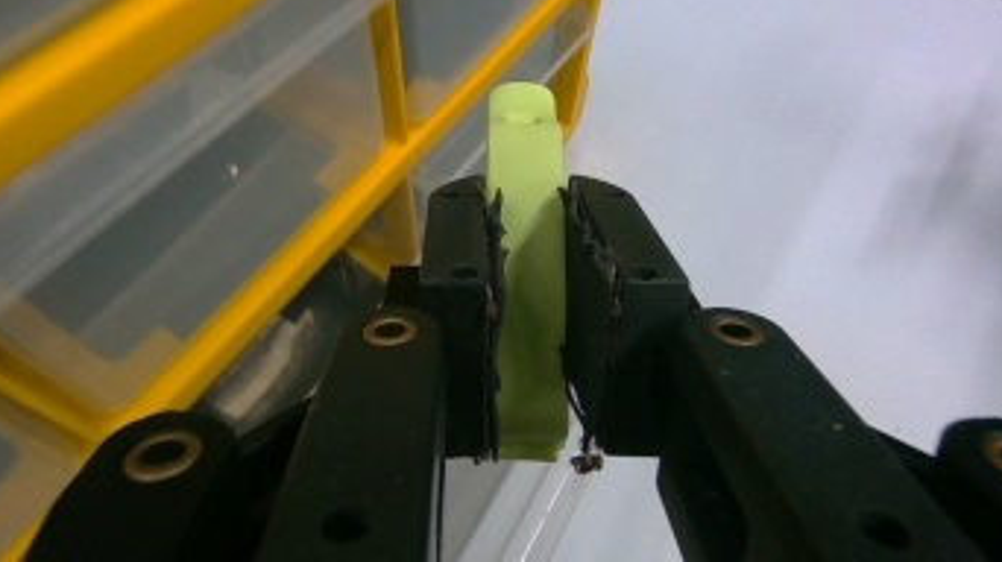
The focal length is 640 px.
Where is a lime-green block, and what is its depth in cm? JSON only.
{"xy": [522, 130], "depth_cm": 9.5}
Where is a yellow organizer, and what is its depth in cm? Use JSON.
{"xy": [147, 124], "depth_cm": 11.5}
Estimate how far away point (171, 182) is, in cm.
13.9
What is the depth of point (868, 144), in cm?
37.2
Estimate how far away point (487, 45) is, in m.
0.232
